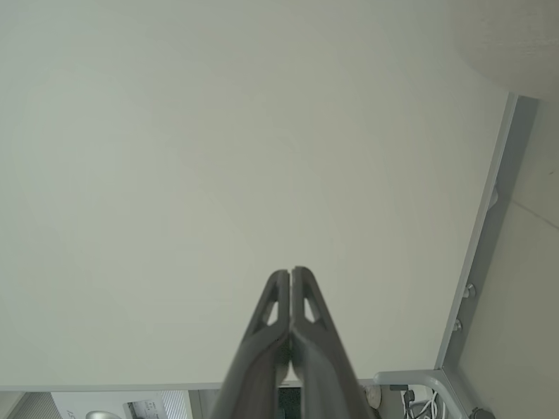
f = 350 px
**camera to the surface at (x=443, y=117) distance pls
(in cm) Digits only.**
64.8

**Please tell me the depth of the surface at (x=216, y=182) as seen from the camera. (in cm) Digits only.**
67.0

**please estimate depth for the surface at (x=126, y=164)
(in cm) Digits only.**
64.7

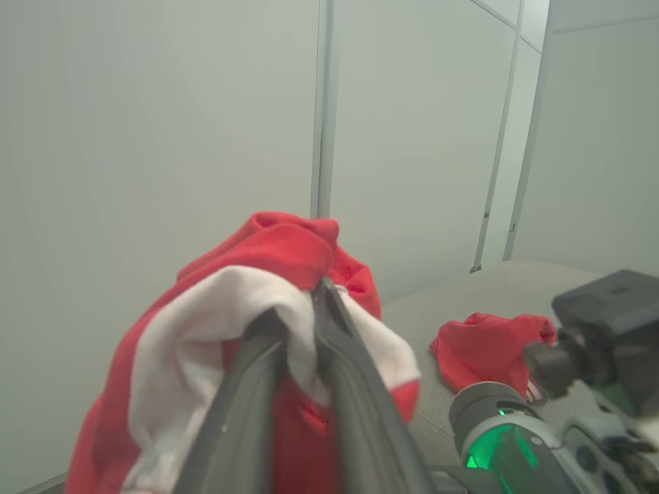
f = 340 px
**camera to the surface at (x=528, y=242) distance pls
(in cm) Digits only.**
136.7

**Please tell me the depth of the surface at (x=141, y=166) as seen from the camera. (in cm) Digits only.**
56.5

**please estimate depth for the surface at (x=583, y=139)
(in cm) Digits only.**
118.4

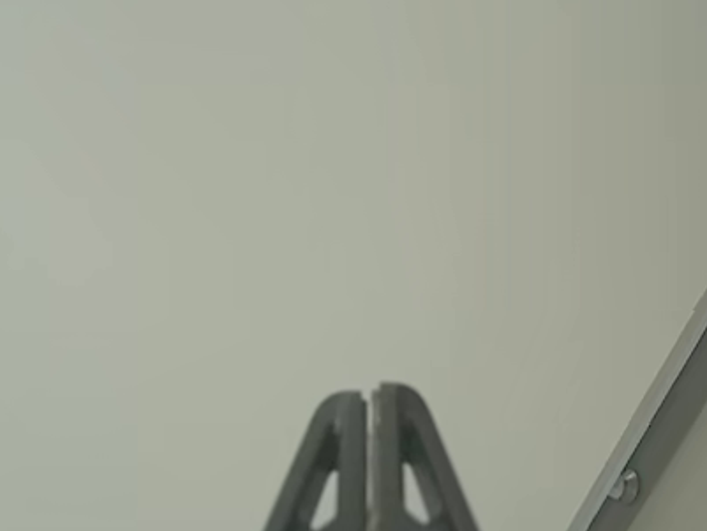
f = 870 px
**camera to the surface at (x=670, y=186) distance pls
(in cm) Digits only.**
73.0

**Please tell me the depth of the surface at (x=274, y=131) as seen from the camera. (in cm) Digits only.**
67.8

**please estimate depth for the surface at (x=80, y=80)
(in cm) Digits only.**
64.6

